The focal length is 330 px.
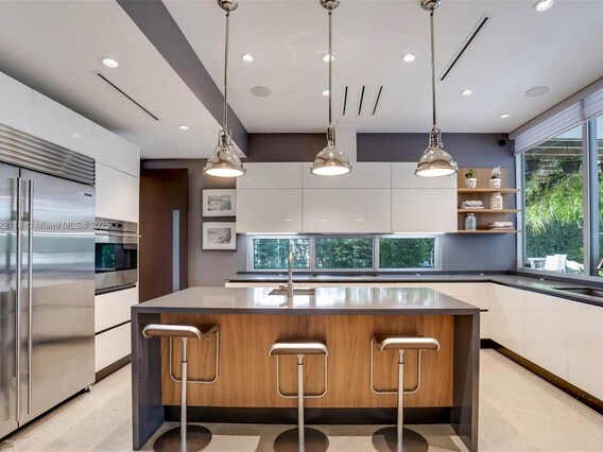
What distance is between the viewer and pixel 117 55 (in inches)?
84.6

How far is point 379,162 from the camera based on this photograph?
167 inches

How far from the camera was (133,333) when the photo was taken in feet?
6.99

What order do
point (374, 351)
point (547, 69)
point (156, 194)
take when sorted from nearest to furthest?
point (374, 351) → point (547, 69) → point (156, 194)

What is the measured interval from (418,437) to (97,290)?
9.39ft

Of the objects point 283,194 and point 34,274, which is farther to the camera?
point 283,194

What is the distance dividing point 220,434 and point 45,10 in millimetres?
2707

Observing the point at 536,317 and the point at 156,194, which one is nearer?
the point at 536,317

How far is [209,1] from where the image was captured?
209 cm

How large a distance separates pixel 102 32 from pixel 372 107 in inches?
103

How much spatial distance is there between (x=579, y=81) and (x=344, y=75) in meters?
2.24

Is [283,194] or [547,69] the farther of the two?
[283,194]

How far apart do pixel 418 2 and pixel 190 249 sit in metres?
3.85

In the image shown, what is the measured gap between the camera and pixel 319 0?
2.07m

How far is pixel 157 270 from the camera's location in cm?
460

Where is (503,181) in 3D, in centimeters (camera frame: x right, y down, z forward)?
(276, -60, 443)

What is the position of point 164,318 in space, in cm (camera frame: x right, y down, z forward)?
(-99, 67, 243)

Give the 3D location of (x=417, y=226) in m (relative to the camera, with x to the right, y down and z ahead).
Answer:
(1.49, 0.01, 4.18)

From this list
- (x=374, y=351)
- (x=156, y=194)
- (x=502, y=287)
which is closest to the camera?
(x=374, y=351)

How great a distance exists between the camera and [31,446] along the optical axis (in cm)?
222

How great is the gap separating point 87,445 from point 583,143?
5.06 metres

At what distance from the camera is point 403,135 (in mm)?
4545

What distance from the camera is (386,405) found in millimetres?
2337
